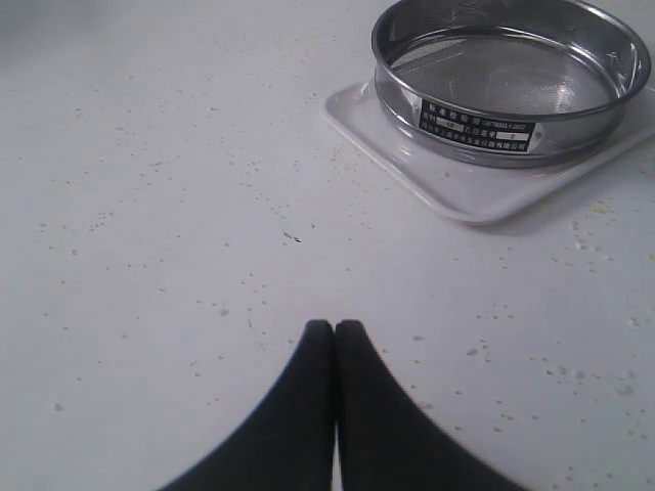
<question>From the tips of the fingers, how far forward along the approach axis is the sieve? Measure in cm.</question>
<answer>34.0</answer>
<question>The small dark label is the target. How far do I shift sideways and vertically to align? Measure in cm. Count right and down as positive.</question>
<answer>(+8.7, -1.3)</answer>
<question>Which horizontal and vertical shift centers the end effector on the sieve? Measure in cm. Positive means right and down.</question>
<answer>(+14.2, -3.3)</answer>
